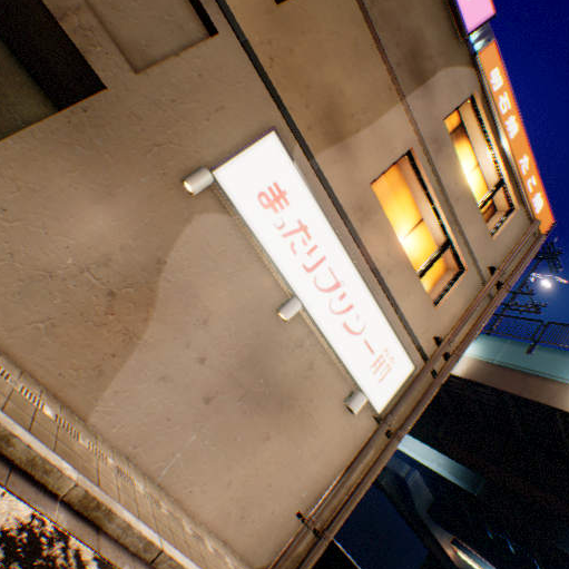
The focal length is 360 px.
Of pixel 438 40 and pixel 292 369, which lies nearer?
pixel 292 369

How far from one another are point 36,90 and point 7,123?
101 cm

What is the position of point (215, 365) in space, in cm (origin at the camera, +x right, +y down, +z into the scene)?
(-118, 140, 629)

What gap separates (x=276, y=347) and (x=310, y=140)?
4.06 metres

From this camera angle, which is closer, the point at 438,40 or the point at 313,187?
the point at 313,187

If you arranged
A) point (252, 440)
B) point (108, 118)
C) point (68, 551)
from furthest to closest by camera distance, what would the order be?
1. point (252, 440)
2. point (108, 118)
3. point (68, 551)

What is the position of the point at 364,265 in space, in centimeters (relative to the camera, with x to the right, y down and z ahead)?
(177, -42, 773)

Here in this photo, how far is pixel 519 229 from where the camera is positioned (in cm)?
1057

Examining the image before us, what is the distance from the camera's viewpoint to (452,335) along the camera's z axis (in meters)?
8.79

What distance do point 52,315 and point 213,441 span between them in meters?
3.29

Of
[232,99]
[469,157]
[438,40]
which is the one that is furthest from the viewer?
[469,157]

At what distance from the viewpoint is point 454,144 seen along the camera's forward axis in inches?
384

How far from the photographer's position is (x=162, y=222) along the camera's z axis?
5680 millimetres

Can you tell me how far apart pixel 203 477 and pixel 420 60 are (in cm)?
991

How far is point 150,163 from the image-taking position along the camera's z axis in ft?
18.1

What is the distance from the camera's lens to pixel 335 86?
277 inches

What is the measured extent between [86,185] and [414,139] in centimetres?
694

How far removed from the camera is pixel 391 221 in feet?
28.9

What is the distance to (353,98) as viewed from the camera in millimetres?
7261

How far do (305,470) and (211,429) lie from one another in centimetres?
237

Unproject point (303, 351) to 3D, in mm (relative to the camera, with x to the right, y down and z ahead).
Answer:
(392, 1323, 7133)

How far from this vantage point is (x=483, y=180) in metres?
10.5

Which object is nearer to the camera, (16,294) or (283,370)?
(16,294)
